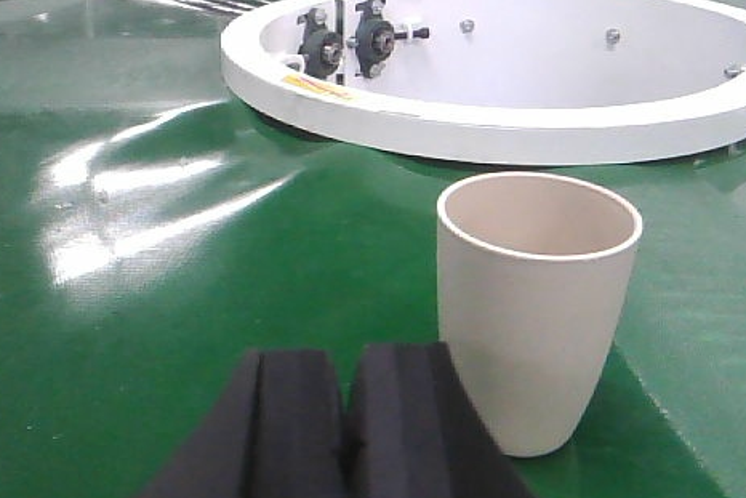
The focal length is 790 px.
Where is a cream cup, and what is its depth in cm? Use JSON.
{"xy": [537, 303], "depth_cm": 28.4}
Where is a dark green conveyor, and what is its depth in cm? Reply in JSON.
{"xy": [58, 257], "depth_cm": 47.4}
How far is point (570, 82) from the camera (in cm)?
111.3
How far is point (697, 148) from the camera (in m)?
0.611
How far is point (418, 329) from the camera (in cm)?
41.0
